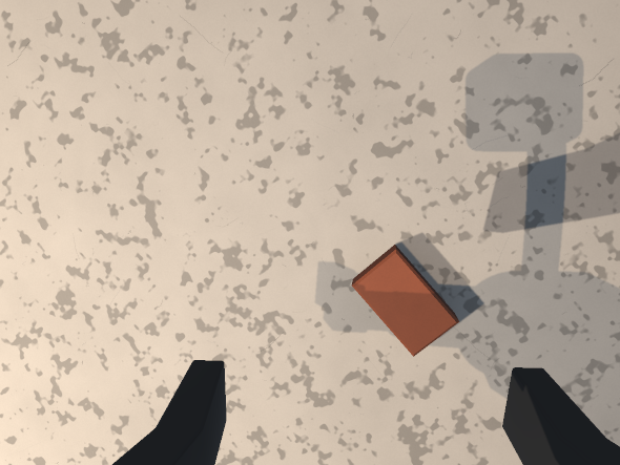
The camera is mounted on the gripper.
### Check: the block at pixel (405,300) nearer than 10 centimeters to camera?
No.

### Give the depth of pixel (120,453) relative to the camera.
28.1 centimeters from the camera.

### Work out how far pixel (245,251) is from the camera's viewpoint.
25.4 centimeters from the camera.

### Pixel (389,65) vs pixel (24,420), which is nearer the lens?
Pixel (389,65), by the look of it.

